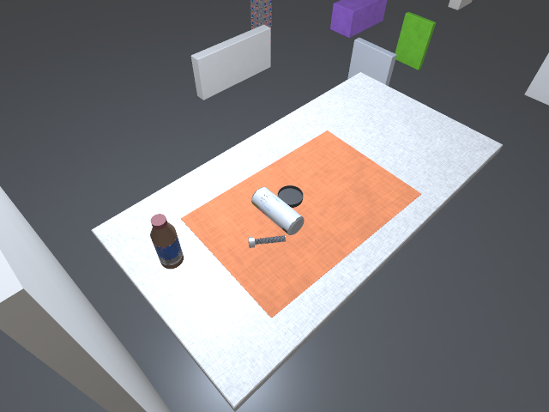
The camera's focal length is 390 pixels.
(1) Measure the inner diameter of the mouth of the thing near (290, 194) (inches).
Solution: 2.5 inches
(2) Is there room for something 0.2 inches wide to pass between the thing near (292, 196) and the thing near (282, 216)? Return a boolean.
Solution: True
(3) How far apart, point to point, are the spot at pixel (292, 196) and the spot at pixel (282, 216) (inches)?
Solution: 4.4 inches
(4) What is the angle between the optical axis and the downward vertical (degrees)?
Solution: 40°
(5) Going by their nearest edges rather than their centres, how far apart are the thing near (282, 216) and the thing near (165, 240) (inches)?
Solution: 7.9 inches
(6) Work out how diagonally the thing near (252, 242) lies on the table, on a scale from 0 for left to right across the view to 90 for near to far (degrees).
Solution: 8°
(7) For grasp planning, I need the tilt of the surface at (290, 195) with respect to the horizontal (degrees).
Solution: 0°
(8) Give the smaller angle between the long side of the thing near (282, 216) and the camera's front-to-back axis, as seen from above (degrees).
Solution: 44°
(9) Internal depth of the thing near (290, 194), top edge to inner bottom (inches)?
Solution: 0.4 inches
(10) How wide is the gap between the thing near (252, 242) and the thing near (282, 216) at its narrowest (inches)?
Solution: 0.3 inches
